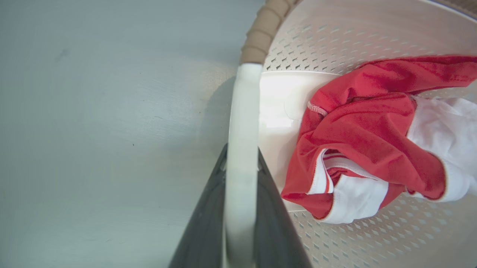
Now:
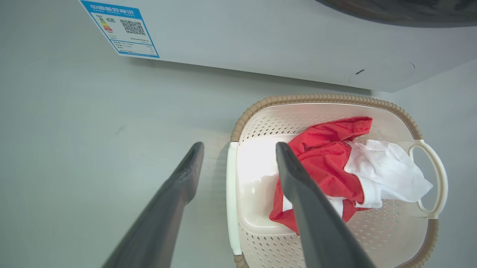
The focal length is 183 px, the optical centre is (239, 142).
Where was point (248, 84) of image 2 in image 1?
out of view
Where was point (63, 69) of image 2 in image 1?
out of view
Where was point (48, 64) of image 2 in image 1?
out of view
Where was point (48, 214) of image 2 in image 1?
out of view
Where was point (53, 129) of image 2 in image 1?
out of view
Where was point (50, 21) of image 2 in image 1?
out of view
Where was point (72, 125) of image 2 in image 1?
out of view
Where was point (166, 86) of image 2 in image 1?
out of view
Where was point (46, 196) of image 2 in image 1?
out of view
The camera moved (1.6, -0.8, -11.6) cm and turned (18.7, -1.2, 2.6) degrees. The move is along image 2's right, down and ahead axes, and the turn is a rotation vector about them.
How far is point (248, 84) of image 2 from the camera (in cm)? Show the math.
In image 1: out of view, so can't triangulate
Estimated depth: about 34.3 cm
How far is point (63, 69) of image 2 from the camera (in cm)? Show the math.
In image 1: out of view, so can't triangulate
Estimated depth: about 30.3 cm
